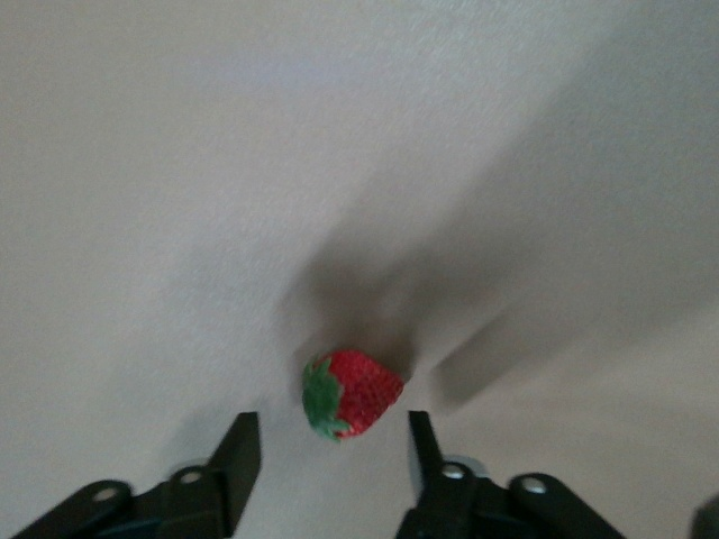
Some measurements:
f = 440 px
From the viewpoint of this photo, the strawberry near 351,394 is 5.8 inches away.
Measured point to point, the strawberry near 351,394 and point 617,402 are 4.0 inches apart.
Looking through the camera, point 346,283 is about 6.4 inches away.
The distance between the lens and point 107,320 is 7.0 inches.
